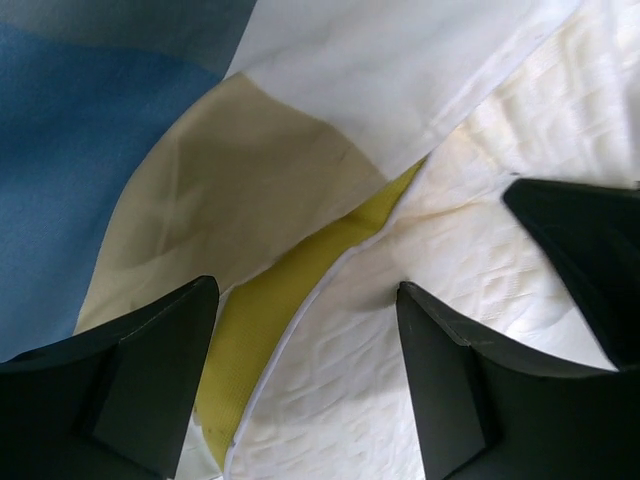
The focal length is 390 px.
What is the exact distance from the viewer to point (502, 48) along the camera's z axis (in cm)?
12.8

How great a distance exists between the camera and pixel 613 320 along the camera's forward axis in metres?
0.143

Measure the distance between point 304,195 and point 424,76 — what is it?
0.195ft

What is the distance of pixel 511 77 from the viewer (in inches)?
5.16

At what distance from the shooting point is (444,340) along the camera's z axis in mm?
93

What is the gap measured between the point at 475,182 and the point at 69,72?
0.492ft

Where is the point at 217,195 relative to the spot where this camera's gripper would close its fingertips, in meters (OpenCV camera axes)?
(-0.034, -0.036, 0.006)

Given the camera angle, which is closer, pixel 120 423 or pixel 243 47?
pixel 120 423

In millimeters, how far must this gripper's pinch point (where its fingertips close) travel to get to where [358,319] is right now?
25

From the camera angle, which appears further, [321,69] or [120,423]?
[321,69]

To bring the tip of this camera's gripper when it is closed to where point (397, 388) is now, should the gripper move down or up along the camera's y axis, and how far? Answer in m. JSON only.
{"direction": "down", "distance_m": 0.046}

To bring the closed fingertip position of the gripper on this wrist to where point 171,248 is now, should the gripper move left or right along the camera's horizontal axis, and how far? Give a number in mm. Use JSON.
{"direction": "left", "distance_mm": 54}

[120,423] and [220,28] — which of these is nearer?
[120,423]

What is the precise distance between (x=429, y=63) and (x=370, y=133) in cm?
3.0

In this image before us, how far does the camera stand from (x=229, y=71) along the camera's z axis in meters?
0.142

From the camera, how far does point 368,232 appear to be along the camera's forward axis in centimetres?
14.7

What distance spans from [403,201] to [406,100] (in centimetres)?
3.6

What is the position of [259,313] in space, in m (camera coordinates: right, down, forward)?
(-0.023, 0.027, 0.150)

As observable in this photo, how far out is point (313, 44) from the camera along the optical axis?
0.446 ft

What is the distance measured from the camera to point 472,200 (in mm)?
157

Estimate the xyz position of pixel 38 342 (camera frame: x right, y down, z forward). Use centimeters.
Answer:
(-11.9, 4.2, 16.4)

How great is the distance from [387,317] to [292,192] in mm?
62

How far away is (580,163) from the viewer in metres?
0.141

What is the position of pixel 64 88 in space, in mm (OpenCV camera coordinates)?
(-87, -53, 132)
